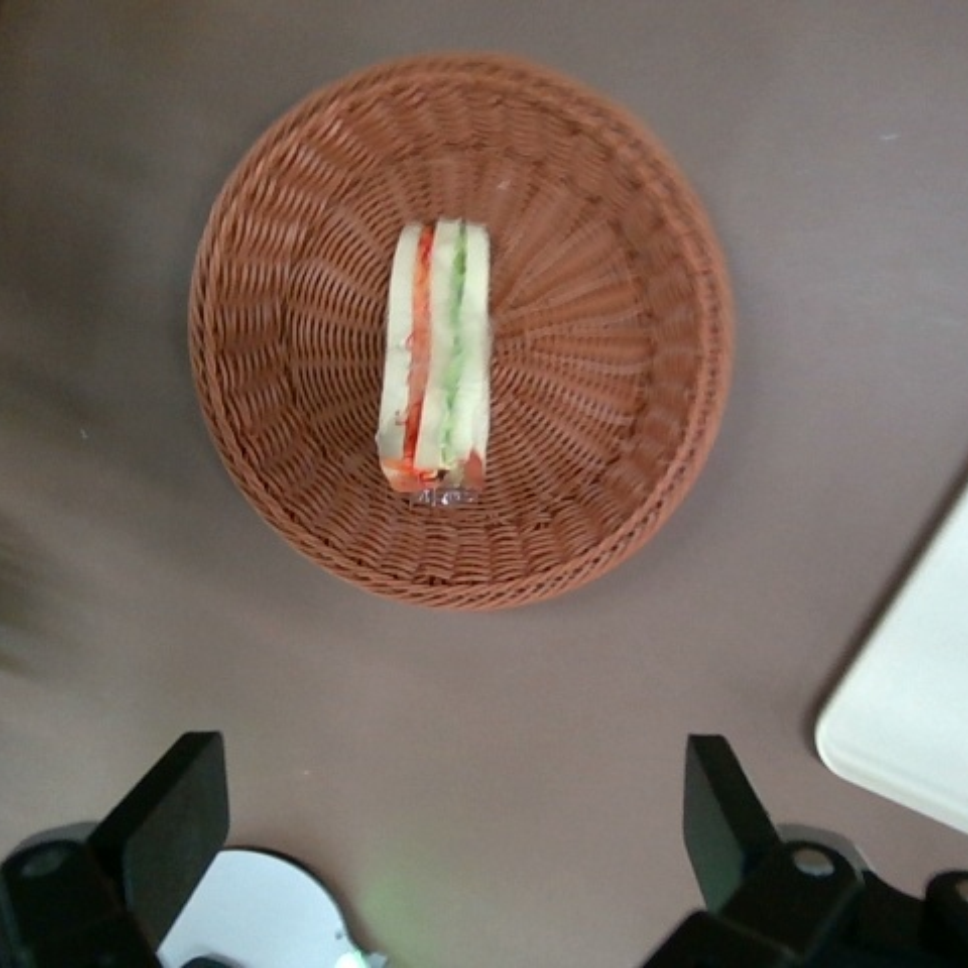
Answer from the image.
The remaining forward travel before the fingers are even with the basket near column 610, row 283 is 302 millimetres.
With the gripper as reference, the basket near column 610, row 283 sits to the right.
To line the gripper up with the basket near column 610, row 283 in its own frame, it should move 65 millimetres right and 123 millimetres up.
